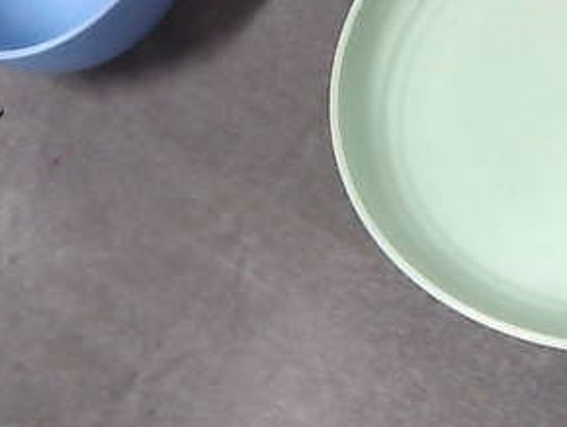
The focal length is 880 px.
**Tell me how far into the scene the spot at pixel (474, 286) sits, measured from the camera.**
That's 30.5 centimetres.

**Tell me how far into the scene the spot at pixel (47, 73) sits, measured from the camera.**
That's 41.2 centimetres.

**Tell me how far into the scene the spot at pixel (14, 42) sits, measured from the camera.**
That's 39.5 centimetres.

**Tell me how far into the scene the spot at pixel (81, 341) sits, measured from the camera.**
That's 35.0 centimetres.

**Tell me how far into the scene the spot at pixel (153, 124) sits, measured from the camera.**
That's 38.0 centimetres.

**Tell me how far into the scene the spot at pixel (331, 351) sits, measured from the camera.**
That's 31.6 centimetres.

